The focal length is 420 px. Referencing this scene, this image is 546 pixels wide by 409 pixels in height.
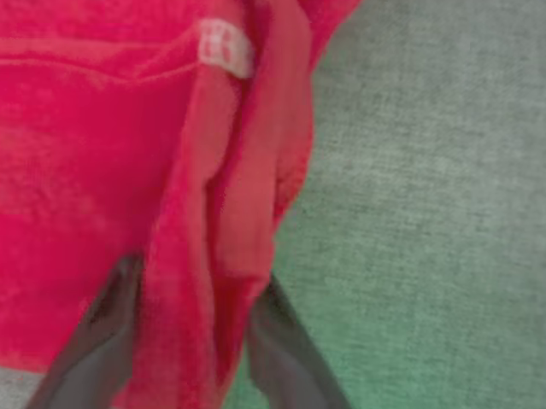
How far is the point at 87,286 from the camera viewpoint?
0.295ft

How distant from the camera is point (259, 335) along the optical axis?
0.076 meters

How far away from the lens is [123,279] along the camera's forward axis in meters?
0.082

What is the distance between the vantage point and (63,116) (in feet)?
0.284

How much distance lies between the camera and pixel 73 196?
8.9cm

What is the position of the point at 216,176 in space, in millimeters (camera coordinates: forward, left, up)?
(85, 11, 6)

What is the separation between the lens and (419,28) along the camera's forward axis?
11.5cm

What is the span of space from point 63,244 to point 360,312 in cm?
7.4

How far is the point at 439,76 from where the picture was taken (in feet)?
0.380

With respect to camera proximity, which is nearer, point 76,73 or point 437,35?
point 76,73

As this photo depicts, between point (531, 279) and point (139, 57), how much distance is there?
108 mm

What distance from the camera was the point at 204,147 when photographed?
8.1 centimetres

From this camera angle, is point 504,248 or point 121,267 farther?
point 504,248

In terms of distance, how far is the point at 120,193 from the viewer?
9.0cm

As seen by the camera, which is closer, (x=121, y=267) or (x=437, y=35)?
(x=121, y=267)

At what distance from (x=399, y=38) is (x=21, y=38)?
9.3cm

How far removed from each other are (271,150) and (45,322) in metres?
0.063

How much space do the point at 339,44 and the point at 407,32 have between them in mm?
18

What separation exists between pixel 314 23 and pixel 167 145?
0.042m

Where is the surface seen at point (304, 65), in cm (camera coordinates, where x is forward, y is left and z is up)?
(9.0, -0.6, 2.9)

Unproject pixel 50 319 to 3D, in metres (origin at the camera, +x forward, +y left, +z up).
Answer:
(0.089, 0.050, -0.027)
